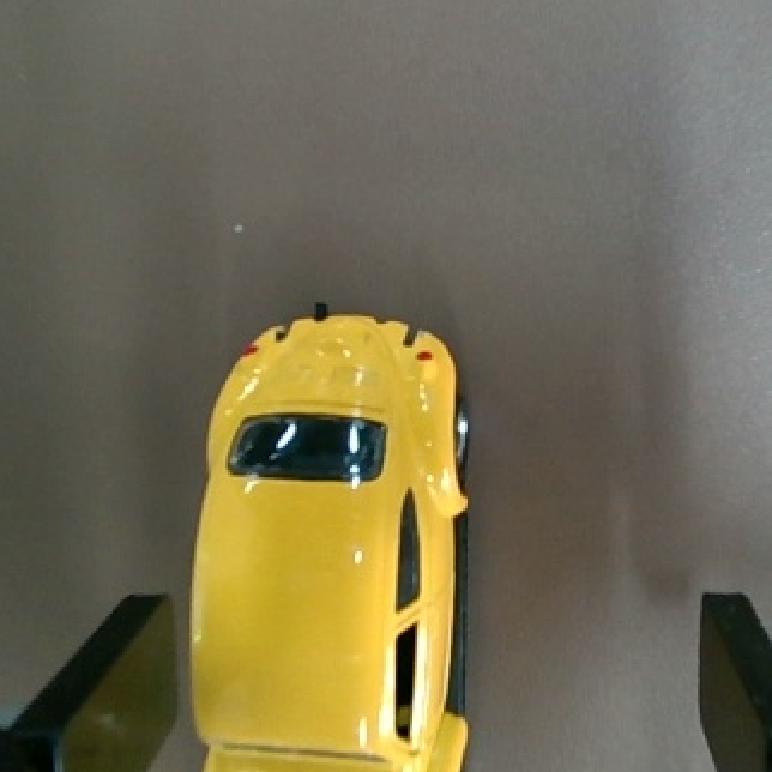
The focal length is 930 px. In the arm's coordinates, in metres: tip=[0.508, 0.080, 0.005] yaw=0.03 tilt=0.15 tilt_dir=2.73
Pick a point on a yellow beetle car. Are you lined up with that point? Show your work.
Yellow beetle car: at (332, 540)
Where the gripper would land: (438, 616)
Error right in the picture ≈ -0.013 m
Error up in the picture ≈ 0.019 m
Picture right, in the arm's axes = (cos(yaw), sin(yaw)) = (cos(0.03), sin(0.03)) = (1.000, 0.030)
Picture up, in the arm's axes = (-sin(yaw), cos(yaw)) = (-0.030, 1.000)
Move = error right × picture right + error up × picture up = -0.013 × (1.000, 0.030) + 0.019 × (-0.030, 1.000) = (-0.014, 0.019) m
Target = tip + move = (0.508, 0.080) + (-0.014, 0.019) = (0.494, 0.099) m
Distance to move = √((-0.014)² + 0.019²) = 0.024 m
Lined up (within 0.02 m)? 0.024 ≥ 0.02, so no
